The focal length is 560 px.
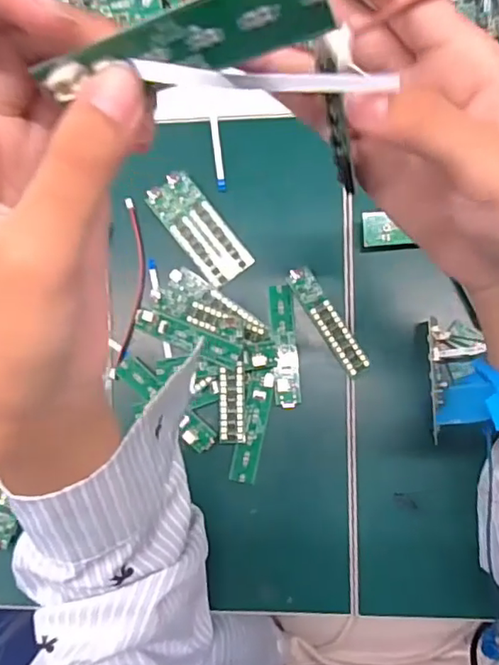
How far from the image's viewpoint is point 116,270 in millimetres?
410

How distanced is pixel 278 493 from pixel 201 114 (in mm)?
268

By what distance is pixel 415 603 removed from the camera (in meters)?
0.360

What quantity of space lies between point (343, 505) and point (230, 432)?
91 mm

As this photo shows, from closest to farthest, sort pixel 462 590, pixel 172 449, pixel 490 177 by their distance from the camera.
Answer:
pixel 490 177
pixel 172 449
pixel 462 590

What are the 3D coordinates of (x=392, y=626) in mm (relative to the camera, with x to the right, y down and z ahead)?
(124, 255, 471)

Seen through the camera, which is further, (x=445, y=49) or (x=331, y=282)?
(x=331, y=282)

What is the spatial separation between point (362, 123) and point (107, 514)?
0.186 meters

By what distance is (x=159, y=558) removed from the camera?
0.924 feet

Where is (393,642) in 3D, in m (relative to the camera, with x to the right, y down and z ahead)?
(0.123, 0.264, 0.462)

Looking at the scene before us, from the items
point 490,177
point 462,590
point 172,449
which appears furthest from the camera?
point 462,590

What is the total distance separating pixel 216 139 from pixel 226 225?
0.196ft

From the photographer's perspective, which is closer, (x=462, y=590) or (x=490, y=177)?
(x=490, y=177)

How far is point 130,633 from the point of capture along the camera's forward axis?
27.3cm

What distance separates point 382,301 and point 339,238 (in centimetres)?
5.4

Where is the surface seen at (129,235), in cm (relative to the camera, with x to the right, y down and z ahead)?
(-8.6, -6.9, 41.2)

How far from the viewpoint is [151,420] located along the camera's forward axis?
0.871ft

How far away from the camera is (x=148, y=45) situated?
142 mm

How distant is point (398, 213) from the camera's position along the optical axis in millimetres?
232

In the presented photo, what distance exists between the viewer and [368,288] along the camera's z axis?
0.391 meters

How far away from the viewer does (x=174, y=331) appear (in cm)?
38.9

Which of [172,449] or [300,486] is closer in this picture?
[172,449]

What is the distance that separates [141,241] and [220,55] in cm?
27.9
